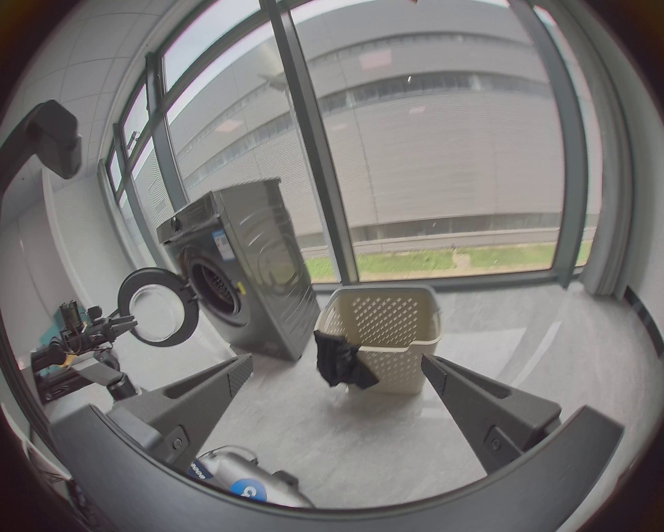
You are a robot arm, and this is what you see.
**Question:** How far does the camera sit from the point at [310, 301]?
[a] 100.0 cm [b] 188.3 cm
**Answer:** a

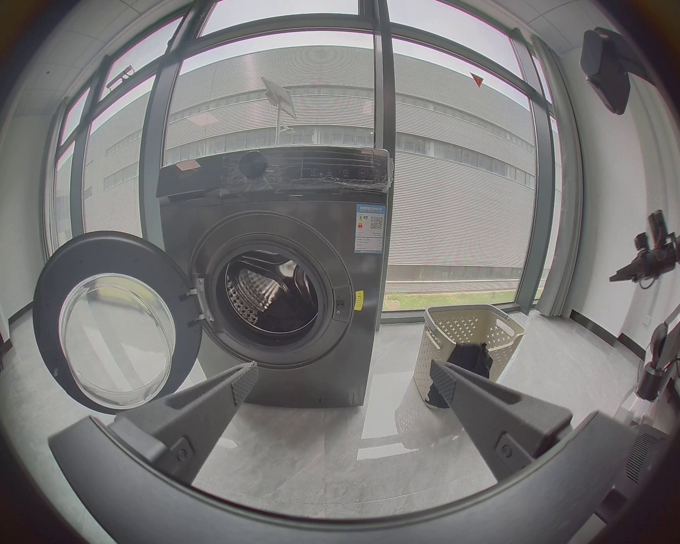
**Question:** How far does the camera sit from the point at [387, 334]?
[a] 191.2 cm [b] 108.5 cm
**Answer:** b

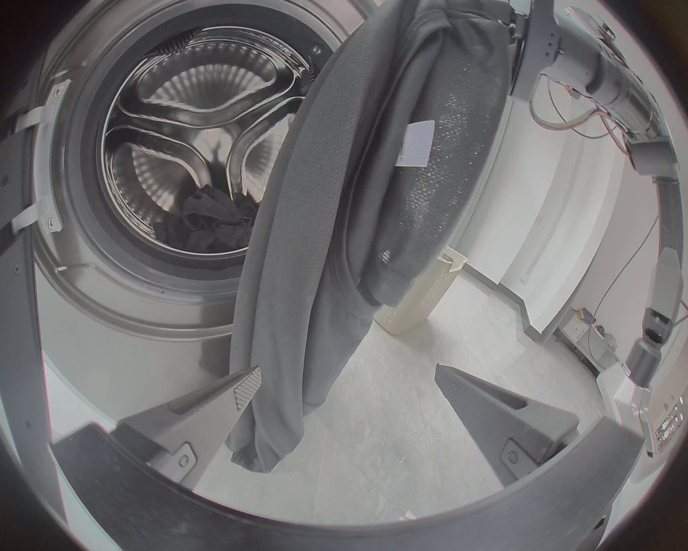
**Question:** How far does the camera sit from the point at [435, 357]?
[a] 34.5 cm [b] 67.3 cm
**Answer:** b

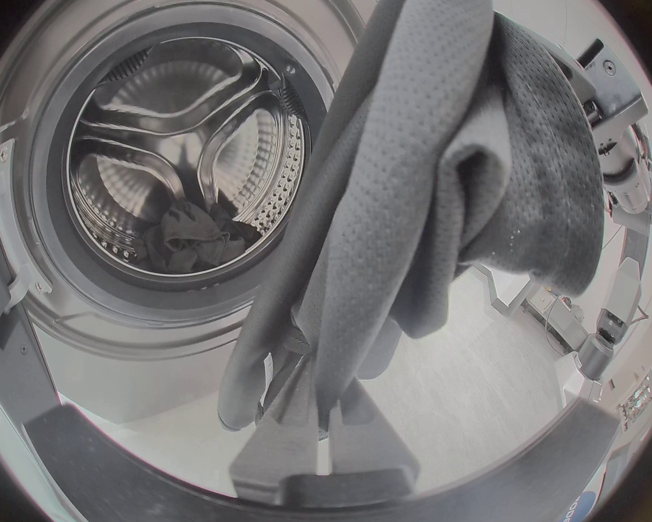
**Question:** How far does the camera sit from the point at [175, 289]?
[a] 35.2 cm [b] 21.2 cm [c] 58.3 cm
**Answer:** b

